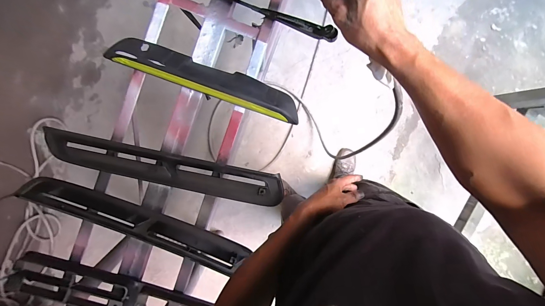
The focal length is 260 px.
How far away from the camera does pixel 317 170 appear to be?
4.635 ft

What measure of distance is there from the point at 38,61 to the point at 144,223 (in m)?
1.38

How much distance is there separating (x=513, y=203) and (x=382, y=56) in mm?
208

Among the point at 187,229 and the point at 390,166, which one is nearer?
the point at 187,229

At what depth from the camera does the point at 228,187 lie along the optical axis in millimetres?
600

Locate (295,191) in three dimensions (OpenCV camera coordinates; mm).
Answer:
(126, 209, 1405)

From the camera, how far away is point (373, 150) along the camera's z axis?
143.1 cm

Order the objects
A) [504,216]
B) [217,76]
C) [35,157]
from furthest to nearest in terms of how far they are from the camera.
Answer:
[35,157], [217,76], [504,216]

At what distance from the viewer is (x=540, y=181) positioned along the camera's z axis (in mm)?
237

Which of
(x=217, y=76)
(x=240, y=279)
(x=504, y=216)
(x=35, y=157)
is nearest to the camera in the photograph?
(x=504, y=216)

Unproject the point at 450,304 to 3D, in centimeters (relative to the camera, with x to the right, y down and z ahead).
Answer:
(13.5, 11.5, 19.4)

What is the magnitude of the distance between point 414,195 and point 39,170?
202.2 centimetres

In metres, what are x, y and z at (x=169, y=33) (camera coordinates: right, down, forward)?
(-0.521, -0.606, 1.295)

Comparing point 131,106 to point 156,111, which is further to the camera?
point 156,111

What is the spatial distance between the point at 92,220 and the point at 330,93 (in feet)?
3.99

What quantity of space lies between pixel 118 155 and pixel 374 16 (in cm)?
57.4

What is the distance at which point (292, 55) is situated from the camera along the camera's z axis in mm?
1428

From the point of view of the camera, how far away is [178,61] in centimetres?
57.5

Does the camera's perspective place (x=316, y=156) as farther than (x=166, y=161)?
Yes

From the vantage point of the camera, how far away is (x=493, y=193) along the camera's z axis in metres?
0.27

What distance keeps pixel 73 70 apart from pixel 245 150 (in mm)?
1014

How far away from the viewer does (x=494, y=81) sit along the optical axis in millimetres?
1484

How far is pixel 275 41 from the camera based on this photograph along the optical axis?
3.446 feet
